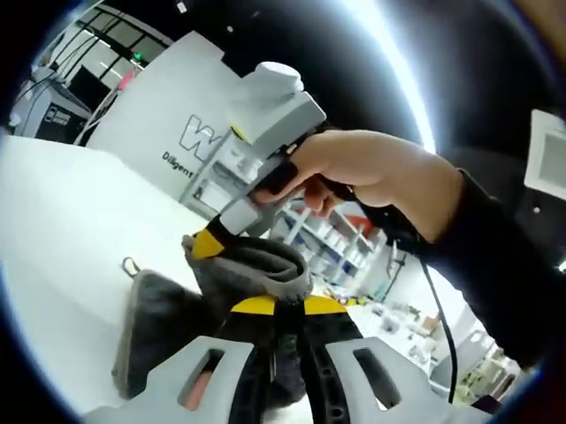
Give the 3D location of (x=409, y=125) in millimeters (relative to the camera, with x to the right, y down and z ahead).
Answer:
(1679, -1161, 1966)

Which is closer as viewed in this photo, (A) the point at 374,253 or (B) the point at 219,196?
(B) the point at 219,196

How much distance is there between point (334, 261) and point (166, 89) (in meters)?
4.750

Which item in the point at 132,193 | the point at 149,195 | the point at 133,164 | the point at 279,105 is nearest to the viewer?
the point at 279,105

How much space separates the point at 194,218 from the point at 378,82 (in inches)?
95.04

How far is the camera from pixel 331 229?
335.9 cm

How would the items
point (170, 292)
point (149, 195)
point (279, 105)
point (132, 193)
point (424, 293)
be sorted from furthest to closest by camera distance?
point (424, 293), point (149, 195), point (132, 193), point (170, 292), point (279, 105)

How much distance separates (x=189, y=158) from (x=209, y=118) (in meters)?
0.655

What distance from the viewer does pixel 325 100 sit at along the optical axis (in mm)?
2384

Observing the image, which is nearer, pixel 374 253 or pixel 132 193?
pixel 132 193

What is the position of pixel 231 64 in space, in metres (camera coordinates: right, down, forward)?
(-0.877, -2.347, 2.222)

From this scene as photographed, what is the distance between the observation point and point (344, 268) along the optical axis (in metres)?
4.529

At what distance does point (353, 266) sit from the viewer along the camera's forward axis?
4.556 m

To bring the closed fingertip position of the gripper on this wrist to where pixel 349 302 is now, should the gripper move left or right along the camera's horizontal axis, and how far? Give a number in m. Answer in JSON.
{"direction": "right", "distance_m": 0.374}

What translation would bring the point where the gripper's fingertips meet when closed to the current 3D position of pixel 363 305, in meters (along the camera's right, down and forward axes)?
(0.563, 0.639, 1.038)

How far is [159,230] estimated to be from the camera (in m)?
0.405

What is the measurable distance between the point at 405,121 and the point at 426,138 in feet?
1.526

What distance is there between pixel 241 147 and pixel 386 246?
5.211 m

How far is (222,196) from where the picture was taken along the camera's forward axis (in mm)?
2389

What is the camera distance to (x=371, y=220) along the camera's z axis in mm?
4854

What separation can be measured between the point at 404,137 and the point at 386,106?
0.552 metres

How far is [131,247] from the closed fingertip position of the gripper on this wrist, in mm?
290

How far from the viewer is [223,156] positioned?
2173mm

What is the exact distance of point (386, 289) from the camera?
181.5 cm

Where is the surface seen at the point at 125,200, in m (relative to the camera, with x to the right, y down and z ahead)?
(-0.446, -0.030, 0.376)

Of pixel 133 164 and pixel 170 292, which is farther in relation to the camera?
pixel 133 164

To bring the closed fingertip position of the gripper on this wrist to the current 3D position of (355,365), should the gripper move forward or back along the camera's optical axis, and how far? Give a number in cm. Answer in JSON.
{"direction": "back", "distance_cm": 7.4}
